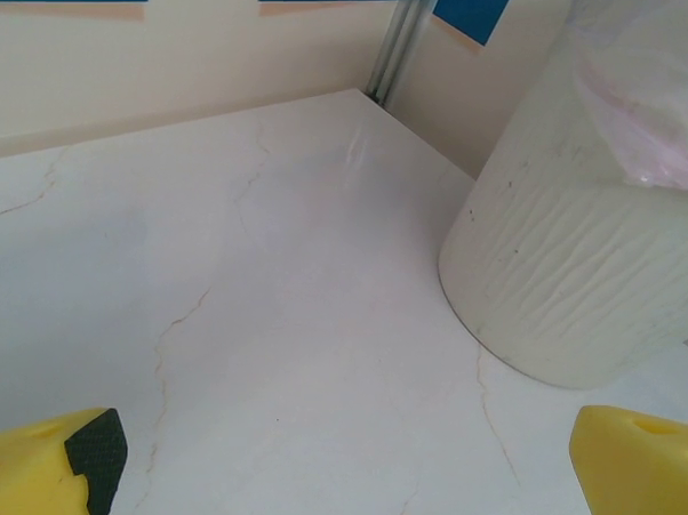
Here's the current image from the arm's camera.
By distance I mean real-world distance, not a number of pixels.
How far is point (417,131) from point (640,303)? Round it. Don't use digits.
Fifty centimetres.
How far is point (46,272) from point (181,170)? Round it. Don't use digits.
Seventeen centimetres.
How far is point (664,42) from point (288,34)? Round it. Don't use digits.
Forty-two centimetres.
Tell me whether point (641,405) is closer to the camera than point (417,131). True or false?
True.
